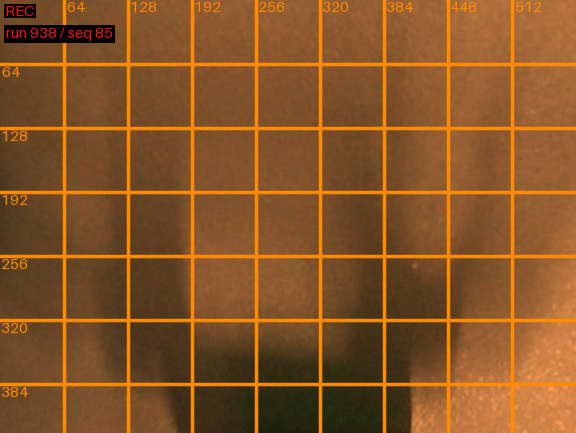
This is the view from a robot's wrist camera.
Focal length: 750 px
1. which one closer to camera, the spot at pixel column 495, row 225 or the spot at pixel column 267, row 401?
Comparing how far the spot at pixel column 495, row 225 and the spot at pixel column 267, row 401 are from the camera, the nearer is the spot at pixel column 495, row 225.
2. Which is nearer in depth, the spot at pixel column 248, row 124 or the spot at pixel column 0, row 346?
Between the spot at pixel column 248, row 124 and the spot at pixel column 0, row 346, the one that comes first in depth is the spot at pixel column 248, row 124.
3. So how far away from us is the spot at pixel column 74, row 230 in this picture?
Looking through the camera, the spot at pixel column 74, row 230 is about 6.2 in away.
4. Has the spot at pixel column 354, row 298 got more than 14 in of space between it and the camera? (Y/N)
N
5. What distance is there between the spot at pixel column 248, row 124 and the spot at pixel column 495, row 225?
The real-world distance between the spot at pixel column 248, row 124 and the spot at pixel column 495, row 225 is approximately 2.0 in.
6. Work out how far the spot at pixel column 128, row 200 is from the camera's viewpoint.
Seen from the camera, the spot at pixel column 128, row 200 lies at a depth of 6.0 in.
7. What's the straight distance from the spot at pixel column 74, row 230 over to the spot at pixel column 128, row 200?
The Euclidean distance from the spot at pixel column 74, row 230 to the spot at pixel column 128, row 200 measures 0.6 in.
